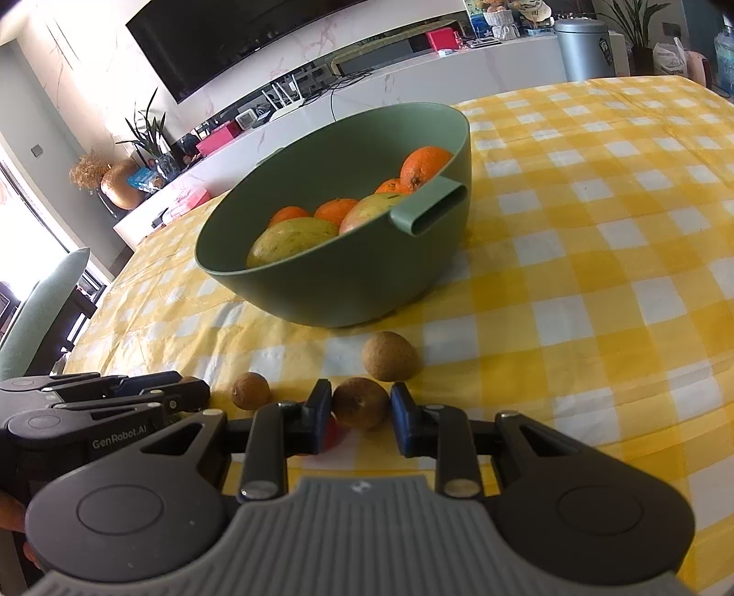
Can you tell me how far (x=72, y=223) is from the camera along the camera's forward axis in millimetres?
1869

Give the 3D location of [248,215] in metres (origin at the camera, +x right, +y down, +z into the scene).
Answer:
(-0.095, -0.078, 0.269)

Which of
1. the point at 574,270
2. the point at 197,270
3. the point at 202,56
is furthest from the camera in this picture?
the point at 202,56

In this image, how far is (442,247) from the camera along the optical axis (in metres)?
0.17

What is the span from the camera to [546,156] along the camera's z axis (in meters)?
0.26

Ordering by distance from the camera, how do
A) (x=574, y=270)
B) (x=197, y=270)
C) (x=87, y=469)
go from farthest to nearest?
(x=197, y=270), (x=574, y=270), (x=87, y=469)

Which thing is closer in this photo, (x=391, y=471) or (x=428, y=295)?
(x=391, y=471)

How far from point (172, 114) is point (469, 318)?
7.616 feet

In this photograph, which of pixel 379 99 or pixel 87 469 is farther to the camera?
pixel 379 99

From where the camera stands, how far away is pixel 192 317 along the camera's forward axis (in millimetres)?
319

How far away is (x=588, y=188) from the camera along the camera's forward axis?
210mm

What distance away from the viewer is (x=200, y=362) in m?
0.26

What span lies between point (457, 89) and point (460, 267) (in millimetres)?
1525

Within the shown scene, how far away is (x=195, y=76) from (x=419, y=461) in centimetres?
212.0

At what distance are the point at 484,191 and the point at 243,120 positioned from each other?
1953 millimetres

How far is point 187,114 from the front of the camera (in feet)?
5.57

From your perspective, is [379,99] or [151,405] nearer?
[151,405]

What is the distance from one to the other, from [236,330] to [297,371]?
8.6 centimetres

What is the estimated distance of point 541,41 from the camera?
103.8 cm

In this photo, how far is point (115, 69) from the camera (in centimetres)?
135.8

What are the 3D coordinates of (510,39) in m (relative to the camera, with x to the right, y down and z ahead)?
(0.706, -1.281, 1.142)

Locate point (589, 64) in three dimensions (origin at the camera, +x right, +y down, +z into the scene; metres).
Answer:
(0.931, -1.000, 0.903)

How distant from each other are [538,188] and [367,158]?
148 millimetres
